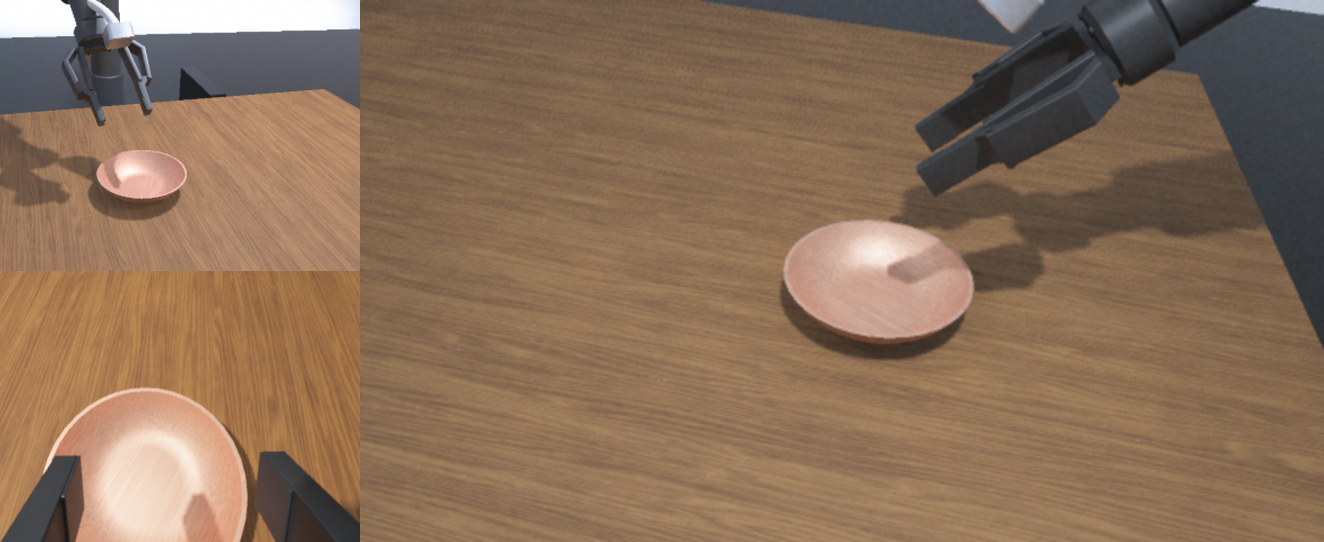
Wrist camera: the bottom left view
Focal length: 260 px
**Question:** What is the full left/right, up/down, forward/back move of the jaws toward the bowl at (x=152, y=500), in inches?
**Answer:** To get to the bowl at (x=152, y=500): 0 in left, 3 in down and 3 in forward.

